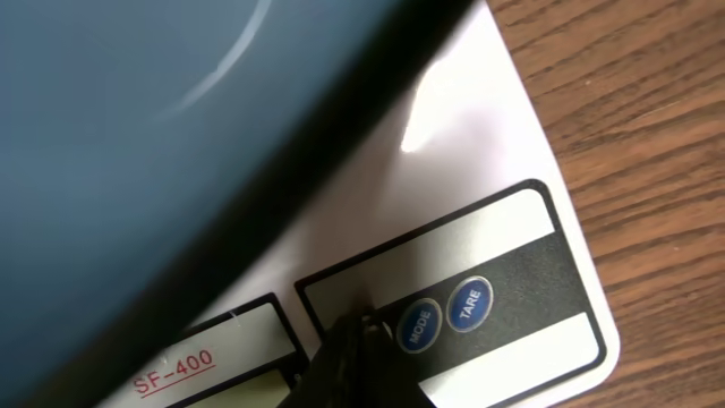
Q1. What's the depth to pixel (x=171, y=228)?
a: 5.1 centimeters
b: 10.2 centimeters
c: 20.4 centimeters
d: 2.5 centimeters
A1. b: 10.2 centimeters

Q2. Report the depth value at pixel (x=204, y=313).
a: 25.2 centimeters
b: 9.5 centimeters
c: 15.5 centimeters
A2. b: 9.5 centimeters

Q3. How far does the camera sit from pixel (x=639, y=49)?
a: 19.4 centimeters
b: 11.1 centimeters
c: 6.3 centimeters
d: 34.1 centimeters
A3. b: 11.1 centimeters

